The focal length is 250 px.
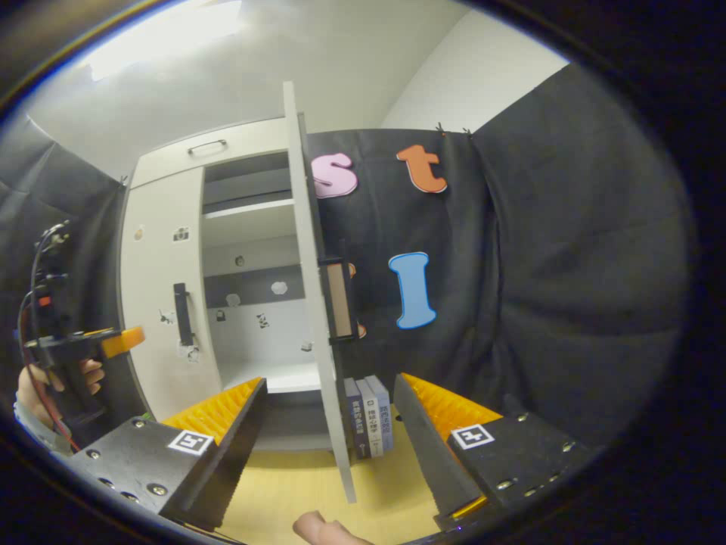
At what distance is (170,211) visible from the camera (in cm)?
40.7

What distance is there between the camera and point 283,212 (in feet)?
1.758

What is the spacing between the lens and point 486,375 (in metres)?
0.912

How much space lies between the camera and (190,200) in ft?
1.386

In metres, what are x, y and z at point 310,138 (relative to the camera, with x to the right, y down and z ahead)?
(-0.213, -0.690, 0.925)

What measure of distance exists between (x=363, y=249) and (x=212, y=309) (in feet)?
1.901

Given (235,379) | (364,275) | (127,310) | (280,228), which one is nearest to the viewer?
(127,310)

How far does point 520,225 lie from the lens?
0.796 metres

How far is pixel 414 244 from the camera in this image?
89.2 centimetres

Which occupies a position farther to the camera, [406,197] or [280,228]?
[406,197]

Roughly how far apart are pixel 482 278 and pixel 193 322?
97.4 cm

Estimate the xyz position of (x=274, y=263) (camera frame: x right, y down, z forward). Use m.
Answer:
(-0.283, -0.033, 0.744)

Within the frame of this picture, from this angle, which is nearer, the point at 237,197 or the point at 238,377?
the point at 238,377

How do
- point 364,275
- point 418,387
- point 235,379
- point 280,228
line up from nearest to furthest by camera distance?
point 418,387 → point 235,379 → point 280,228 → point 364,275

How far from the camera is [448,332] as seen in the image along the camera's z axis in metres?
0.882

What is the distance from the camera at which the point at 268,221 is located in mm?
580

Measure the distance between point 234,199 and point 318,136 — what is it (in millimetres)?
546

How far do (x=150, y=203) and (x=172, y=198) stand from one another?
2.67 inches

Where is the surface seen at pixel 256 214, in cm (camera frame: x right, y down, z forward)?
(-24.5, -15.7, 51.4)

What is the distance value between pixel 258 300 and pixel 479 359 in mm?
933

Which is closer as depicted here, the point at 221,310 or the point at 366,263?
the point at 221,310

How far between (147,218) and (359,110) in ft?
8.683

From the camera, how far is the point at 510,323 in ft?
2.804
